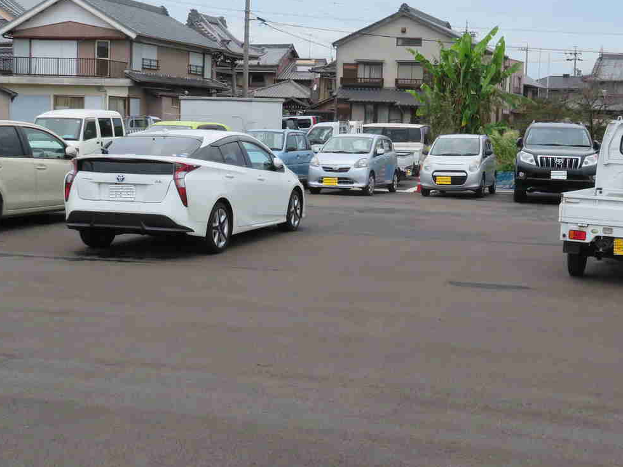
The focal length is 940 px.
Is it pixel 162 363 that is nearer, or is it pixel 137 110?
pixel 162 363

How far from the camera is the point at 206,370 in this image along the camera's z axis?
6475mm

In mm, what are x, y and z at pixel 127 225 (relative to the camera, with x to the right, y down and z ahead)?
(-2194, -96, 11475)

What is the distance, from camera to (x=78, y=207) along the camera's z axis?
1159 cm

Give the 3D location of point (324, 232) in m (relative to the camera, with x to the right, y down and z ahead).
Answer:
(0.21, -0.01, 14.52)

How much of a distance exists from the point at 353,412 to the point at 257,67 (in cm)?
6125

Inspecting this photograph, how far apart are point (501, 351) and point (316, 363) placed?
1.45 m

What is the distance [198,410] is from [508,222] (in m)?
12.0

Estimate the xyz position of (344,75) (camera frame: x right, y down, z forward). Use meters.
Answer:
(2.07, -9.89, 58.52)

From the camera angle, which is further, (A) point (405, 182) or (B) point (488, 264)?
(A) point (405, 182)

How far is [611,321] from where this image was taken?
8.21m

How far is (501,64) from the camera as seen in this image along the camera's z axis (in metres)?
34.5

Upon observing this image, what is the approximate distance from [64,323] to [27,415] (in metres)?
2.49

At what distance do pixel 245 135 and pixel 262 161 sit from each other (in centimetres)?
50

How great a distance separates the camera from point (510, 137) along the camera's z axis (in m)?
34.0

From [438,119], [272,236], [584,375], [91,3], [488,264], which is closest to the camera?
[584,375]

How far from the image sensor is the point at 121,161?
1150 centimetres

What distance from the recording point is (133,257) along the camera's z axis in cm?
1176

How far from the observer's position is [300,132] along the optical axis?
25890 millimetres

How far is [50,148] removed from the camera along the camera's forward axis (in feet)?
49.3

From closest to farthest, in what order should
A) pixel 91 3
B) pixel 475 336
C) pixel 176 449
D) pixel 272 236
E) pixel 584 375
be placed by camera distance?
pixel 176 449
pixel 584 375
pixel 475 336
pixel 272 236
pixel 91 3

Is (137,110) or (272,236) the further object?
(137,110)

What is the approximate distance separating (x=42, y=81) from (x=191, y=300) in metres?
40.0
